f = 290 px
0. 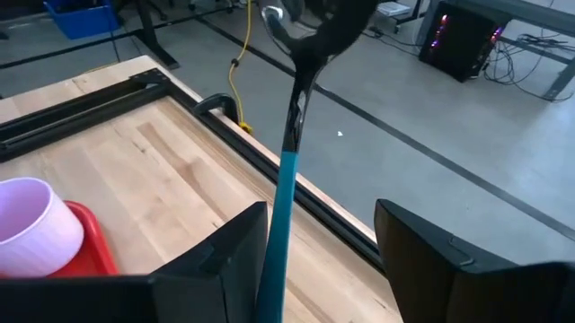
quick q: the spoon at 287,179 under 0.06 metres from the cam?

No

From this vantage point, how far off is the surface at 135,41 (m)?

2.57

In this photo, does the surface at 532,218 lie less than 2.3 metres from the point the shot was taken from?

Yes

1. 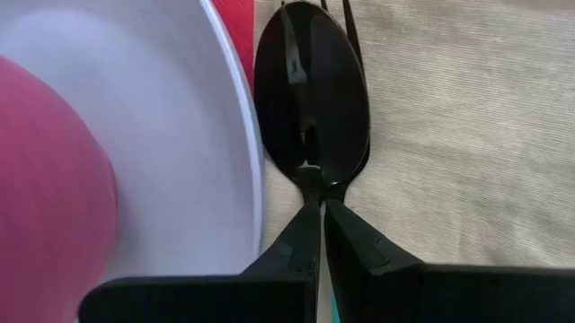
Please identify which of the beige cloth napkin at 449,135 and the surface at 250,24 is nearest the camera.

beige cloth napkin at 449,135

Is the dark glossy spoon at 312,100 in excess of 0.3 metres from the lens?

No

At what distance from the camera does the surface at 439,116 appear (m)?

0.10

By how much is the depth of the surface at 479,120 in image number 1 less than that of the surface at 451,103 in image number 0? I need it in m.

2.14

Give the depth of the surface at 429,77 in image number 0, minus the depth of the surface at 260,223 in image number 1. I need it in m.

2.40

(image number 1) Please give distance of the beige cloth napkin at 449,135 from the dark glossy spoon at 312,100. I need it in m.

0.05

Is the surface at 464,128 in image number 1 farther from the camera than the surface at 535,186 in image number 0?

No

